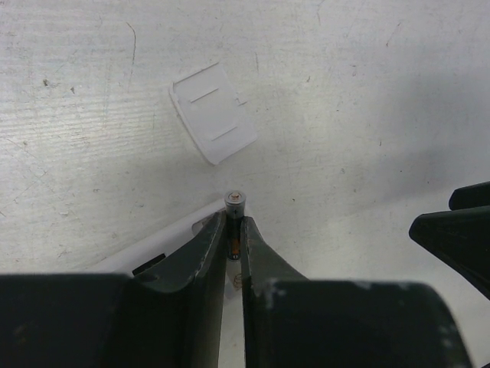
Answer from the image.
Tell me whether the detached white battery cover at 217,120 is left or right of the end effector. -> left
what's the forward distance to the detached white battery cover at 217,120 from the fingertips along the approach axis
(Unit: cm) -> about 6cm
